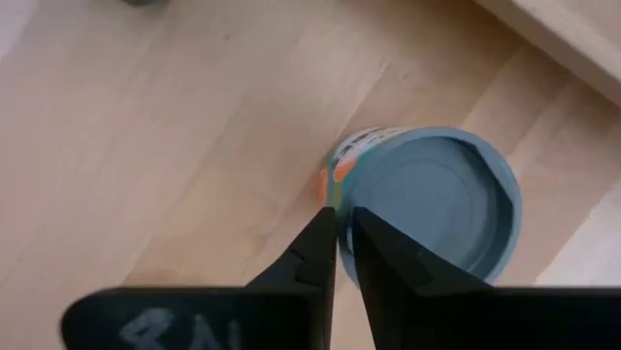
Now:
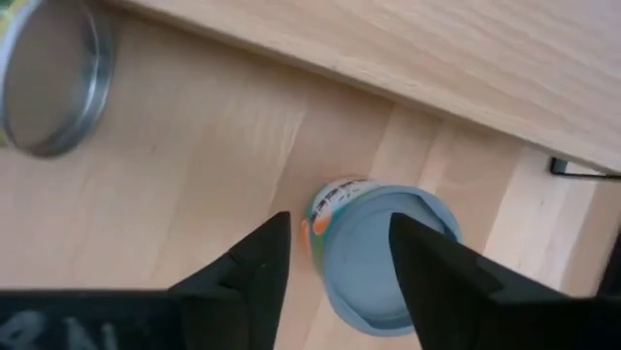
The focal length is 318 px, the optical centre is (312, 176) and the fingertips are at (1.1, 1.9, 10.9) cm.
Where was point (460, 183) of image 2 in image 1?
[552, 174]
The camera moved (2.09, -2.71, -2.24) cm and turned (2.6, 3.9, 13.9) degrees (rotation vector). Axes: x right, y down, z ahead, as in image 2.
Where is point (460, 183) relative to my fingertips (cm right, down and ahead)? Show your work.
Same point in image 1: (552, 174)
Lens distortion: small
Without the rotation = (552, 174) rotated by (-2.6, -3.9, -13.9) degrees = (514, 136)
Disparity in x = 514 - 460 = 54 px
Pixels from centre = 514 - 312 = 202 px
Depth = (focal length * move right - pixels from centre * move ahead) / disparity = (318 * 2.09 - 202 * (-2.24)) / 54 = (664.62 - (-452.48)) / 54 = 1117.1 / 54 = 20.7 cm
Right of the camera = (x - centre x) * depth / focal length = (460 - 312) * 20.7 / 318 = 9.6 cm
Down from the camera = (y - centre y) * depth / focal length = (183 - 176) * 20.7 / 318 = 0.5 cm
From the fingertips = (right, down, depth) - fingertips = (9.6, 0.5, 20.7) - (1.1, 1.9, 10.9) = (8.5, -1.4, 9.8) cm
Between the fingers? no
